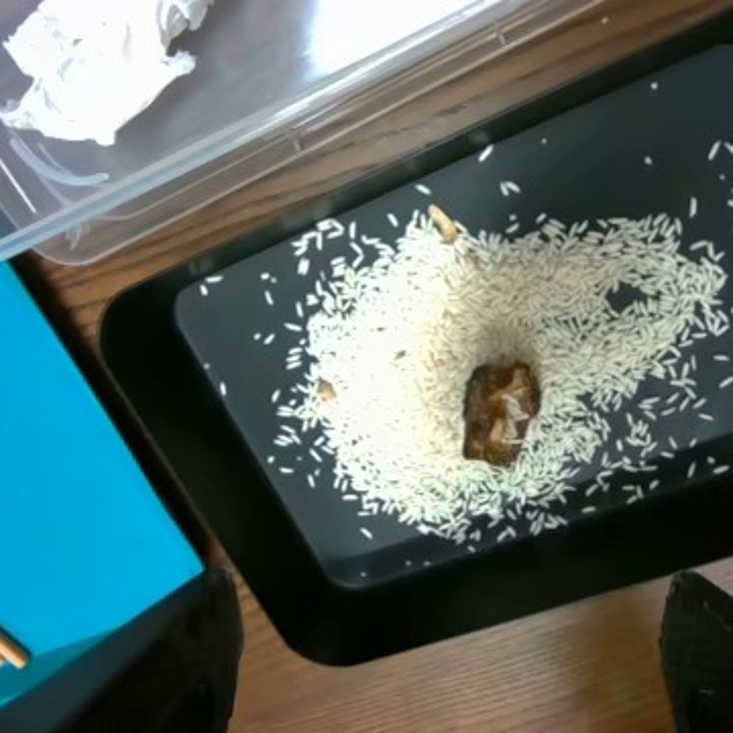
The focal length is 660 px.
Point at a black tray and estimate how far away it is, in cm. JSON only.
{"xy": [361, 597], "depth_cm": 32.2}
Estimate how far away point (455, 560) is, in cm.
31.4
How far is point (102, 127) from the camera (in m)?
0.23
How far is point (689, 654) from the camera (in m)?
0.09
